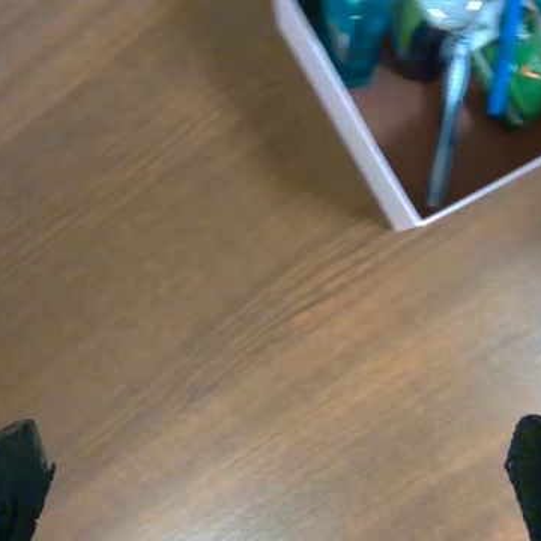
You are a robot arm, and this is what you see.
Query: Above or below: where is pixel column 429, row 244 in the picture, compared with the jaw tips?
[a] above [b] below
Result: a
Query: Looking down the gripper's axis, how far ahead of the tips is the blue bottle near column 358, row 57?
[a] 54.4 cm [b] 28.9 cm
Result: b
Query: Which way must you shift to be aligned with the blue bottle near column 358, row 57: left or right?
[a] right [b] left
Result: a
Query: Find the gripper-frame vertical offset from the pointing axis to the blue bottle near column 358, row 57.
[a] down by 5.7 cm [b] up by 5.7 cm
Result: b
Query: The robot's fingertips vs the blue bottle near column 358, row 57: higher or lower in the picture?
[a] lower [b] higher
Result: a
